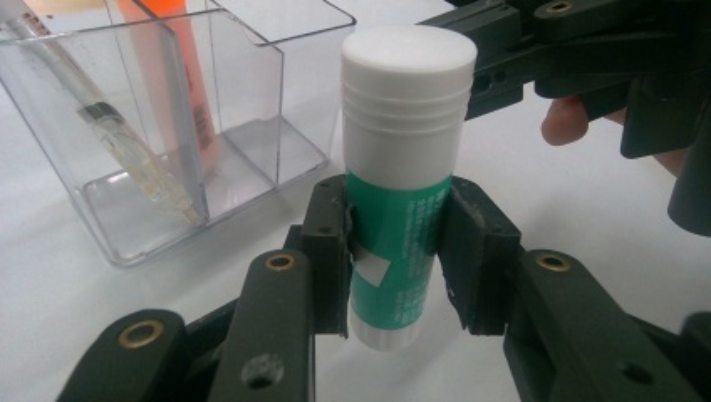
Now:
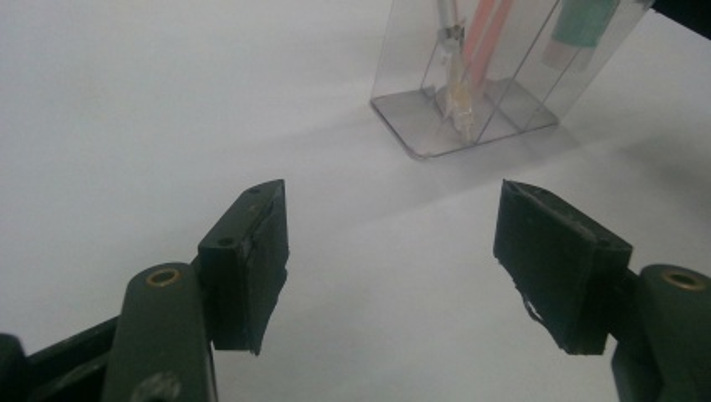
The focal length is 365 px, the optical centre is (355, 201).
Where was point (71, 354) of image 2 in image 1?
on the gripper
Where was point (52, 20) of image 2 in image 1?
out of view
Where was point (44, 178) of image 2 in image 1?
out of view
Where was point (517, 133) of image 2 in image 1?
[270, 189]
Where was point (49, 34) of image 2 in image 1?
out of view
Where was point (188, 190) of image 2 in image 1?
out of view
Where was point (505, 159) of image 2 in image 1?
[250, 231]
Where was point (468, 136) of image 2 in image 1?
[186, 220]
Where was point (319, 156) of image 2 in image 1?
out of view
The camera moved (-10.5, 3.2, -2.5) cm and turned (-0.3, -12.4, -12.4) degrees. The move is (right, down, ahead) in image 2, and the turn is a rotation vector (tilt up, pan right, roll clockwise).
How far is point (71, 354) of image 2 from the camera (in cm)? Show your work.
Match in image 1: it moves with the camera, so can't triangulate
Depth ~ 5.7 cm
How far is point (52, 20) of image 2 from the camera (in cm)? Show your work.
Match in image 1: out of view, so can't triangulate
Depth ~ 23.3 cm
